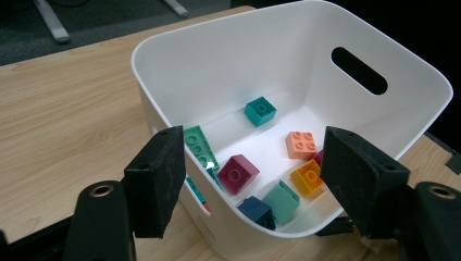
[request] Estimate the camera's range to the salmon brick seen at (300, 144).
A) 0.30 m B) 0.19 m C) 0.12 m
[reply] A) 0.30 m
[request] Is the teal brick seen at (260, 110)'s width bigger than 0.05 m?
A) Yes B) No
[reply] B) No
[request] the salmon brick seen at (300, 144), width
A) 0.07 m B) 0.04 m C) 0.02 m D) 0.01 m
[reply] B) 0.04 m
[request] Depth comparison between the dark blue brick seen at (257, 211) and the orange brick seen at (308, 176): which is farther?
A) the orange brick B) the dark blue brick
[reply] A) the orange brick
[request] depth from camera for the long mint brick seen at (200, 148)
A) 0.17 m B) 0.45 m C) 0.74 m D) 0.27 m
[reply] D) 0.27 m
